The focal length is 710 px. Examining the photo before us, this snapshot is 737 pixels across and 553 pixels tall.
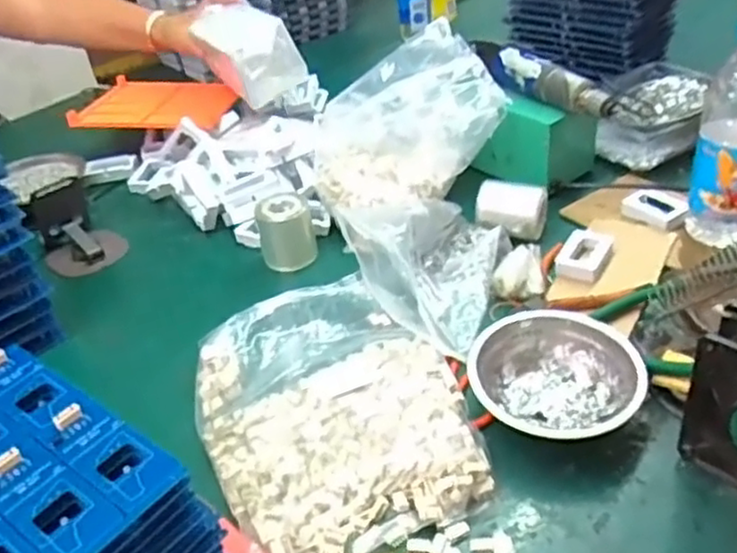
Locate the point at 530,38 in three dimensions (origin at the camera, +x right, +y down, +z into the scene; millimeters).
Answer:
(244, -358, 1062)

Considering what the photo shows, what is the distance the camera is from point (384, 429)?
20.87 inches

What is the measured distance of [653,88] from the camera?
2.963ft

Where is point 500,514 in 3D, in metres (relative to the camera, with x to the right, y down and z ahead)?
(0.091, 0.164, 0.486)

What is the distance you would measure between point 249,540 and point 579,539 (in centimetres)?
21.7

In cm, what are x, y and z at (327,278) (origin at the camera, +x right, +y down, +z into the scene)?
(-4.4, 0.2, 76.5)

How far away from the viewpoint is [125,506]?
0.385 m

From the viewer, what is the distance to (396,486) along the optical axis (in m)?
0.499

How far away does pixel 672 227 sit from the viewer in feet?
2.442

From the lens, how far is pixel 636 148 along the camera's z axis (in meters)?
0.836

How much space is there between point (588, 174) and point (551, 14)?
28.7 centimetres

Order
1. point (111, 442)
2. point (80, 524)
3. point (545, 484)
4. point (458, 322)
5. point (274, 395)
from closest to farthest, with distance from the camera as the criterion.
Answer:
point (80, 524) < point (111, 442) < point (545, 484) < point (274, 395) < point (458, 322)

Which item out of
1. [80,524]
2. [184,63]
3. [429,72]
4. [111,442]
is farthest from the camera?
[184,63]

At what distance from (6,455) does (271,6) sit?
1.044 m

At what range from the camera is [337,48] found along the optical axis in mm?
1370

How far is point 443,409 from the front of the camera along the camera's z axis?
1.771 feet

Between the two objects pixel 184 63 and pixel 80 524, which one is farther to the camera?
pixel 184 63

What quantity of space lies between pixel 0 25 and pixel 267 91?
0.544 metres

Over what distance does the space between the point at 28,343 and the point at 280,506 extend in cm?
34.2

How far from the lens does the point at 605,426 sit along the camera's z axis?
524 millimetres

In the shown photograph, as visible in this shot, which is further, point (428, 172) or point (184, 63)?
point (184, 63)

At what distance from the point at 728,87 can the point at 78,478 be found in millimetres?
606

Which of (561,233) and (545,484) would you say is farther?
(561,233)
